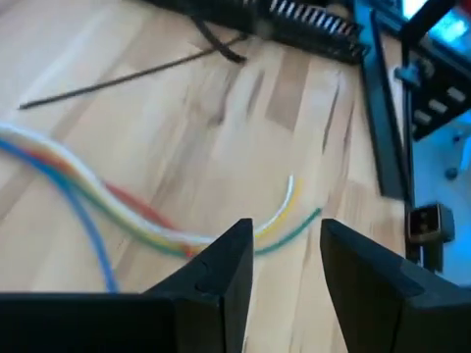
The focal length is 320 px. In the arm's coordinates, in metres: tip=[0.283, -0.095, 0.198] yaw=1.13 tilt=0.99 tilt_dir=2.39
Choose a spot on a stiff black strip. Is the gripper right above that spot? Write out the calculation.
Stiff black strip: pixel (147, 72)
Where the gripper would land: (164, 320)
Gap right in the picture ~ -0.059 m
Gap up in the picture ~ 0.257 m
Picture right, in the arm's axes = (cos(yaw), sin(yaw)) = (cos(1.13), sin(1.13)) = (0.427, 0.904)
Picture up, in the arm's axes = (-sin(yaw), cos(yaw)) = (-0.904, 0.427)
Move = gap right * picture right + gap up * picture up = -0.059 * (0.427, 0.904) + 0.257 * (-0.904, 0.427) = (-0.258, 0.056) m
Goal = tip + move = (0.283, -0.095) + (-0.258, 0.056) = (0.025, -0.039) m
Length of the move = sqrt((-0.258)**2 + 0.056**2) = 0.264 m
Lined up (within 0.02 m)? 0.264 >= 0.02, so no
